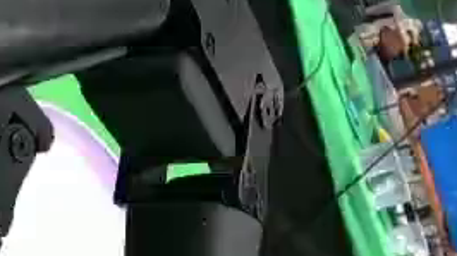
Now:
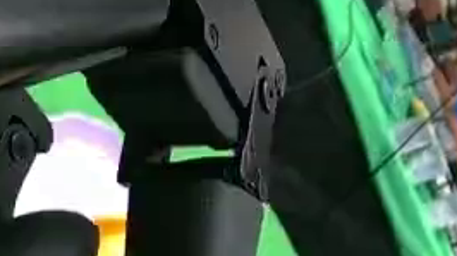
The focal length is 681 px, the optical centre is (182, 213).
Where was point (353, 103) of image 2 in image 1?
[320, 125]
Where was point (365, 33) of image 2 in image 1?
[335, 56]
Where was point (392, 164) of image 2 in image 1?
[356, 188]
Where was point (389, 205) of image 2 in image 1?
[351, 229]
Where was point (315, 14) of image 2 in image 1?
[288, 32]
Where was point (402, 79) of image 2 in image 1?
[368, 106]
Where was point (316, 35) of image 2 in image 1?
[290, 52]
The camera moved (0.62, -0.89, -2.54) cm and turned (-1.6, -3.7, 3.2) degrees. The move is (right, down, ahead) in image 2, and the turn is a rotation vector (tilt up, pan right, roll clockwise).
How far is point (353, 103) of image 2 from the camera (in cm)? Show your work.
Match in image 1: (320, 125)
Lens distortion: small
Without the rotation = (320, 125) rotated by (1.6, 3.7, -3.2) degrees = (361, 95)
Shift in x = 361 - 353 = 8 px, too small to triangulate
Estimated depth ≈ 106.0 cm
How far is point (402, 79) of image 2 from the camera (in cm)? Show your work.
Match in image 1: (368, 106)
Lens distortion: small
Without the rotation = (368, 106) rotated by (1.6, 3.7, -3.2) degrees = (410, 72)
Shift in x = 410 - 402 = 8 px, too small to triangulate
Estimated depth ≈ 135.8 cm
